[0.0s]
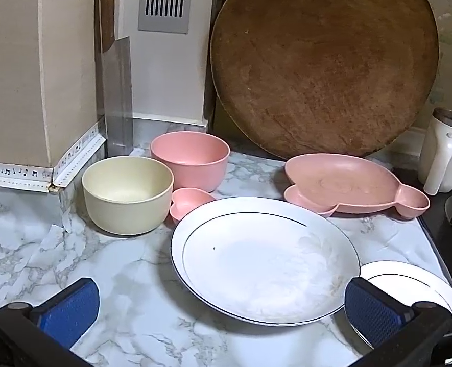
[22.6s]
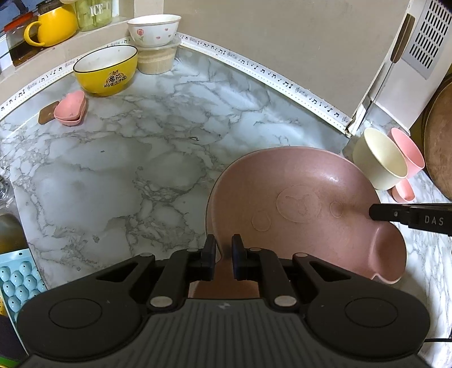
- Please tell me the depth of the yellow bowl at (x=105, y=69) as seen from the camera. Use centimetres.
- 27 cm
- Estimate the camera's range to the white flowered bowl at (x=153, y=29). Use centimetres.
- 29 cm
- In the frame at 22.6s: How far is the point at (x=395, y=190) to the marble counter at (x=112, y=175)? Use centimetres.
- 45 cm
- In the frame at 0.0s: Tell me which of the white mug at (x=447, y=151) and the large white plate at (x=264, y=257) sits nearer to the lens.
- The large white plate
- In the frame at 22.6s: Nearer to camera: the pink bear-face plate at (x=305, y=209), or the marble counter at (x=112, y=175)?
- The pink bear-face plate
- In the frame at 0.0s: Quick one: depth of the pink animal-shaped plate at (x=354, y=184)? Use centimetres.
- 60 cm
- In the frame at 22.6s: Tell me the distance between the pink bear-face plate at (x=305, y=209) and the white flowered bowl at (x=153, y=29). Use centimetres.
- 39 cm
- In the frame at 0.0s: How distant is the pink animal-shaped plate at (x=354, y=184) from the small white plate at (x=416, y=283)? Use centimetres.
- 23 cm
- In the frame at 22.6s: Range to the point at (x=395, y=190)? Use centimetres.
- 29 cm
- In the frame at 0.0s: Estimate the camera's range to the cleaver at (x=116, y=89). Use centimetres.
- 53 cm
